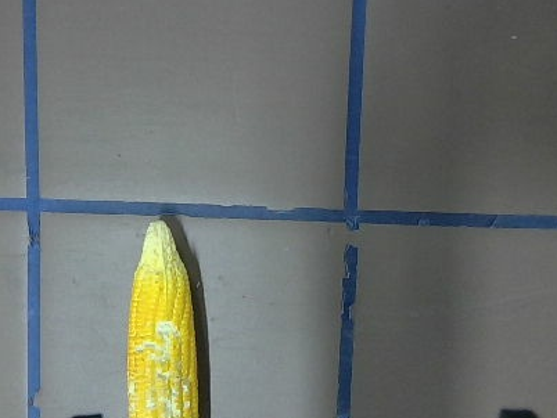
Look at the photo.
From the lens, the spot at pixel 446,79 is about 46cm away.
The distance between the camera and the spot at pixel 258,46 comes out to 46cm.
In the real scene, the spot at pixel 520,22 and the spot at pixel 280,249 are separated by 24cm, point to point.
